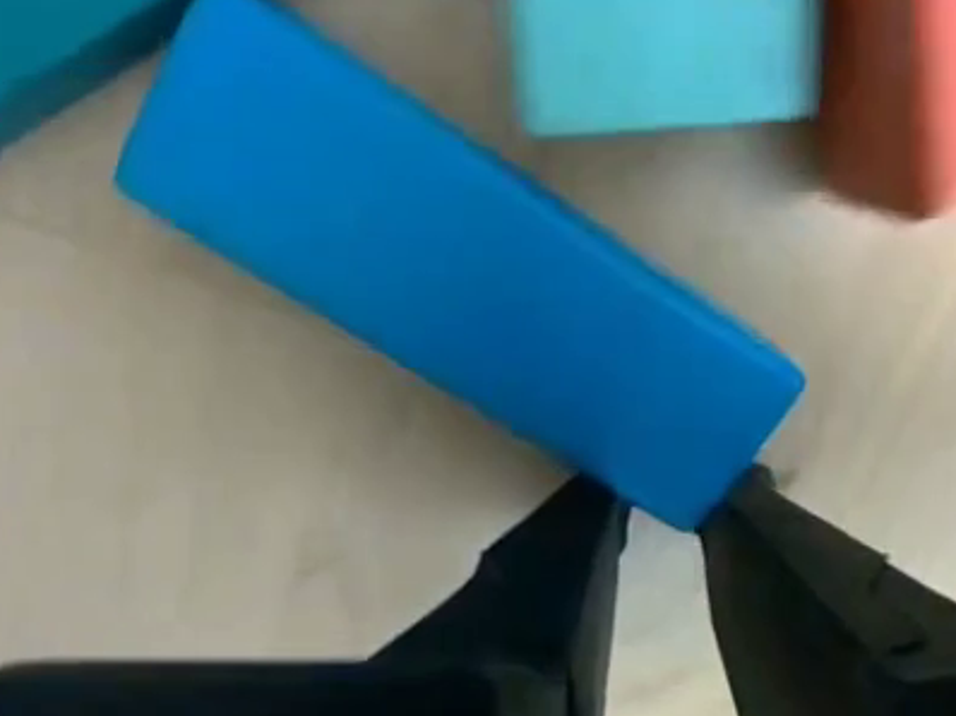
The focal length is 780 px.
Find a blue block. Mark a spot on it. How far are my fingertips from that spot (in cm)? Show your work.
Where the fingertips would meet: at (658, 499), depth ≈ 10.9 cm
Blue block: at (308, 171), depth ≈ 8.2 cm
Forward = object depth - fingertip depth = 8.2 - 10.9 = -2.7 cm
Right of the fingertips ≈ -3.9 cm
Down from the fingertips ≈ -3.9 cm
Total distance = √(forward² + right² + down²) = √((-2.7)² + (-3.9)² + (-3.9)²) = 6.1 cm
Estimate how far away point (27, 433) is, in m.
0.102
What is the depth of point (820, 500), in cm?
10.8
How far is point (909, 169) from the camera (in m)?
0.073
